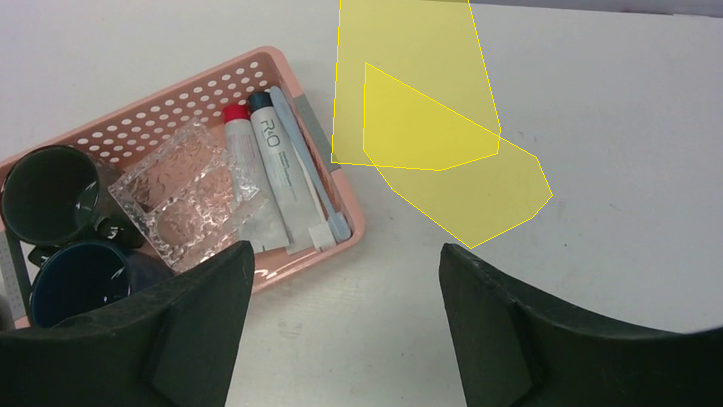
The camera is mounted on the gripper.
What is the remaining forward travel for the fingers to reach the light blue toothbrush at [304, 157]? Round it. 21 cm
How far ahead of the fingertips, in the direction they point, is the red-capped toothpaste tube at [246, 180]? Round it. 15 cm
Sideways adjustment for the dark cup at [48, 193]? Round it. Left by 28 cm
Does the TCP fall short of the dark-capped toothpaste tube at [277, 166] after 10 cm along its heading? Yes
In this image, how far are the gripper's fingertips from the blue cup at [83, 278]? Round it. 32 cm
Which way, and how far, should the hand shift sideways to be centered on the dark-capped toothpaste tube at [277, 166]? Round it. Left by 8 cm
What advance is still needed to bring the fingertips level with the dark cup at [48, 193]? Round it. 16 cm
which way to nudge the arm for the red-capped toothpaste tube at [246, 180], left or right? Left
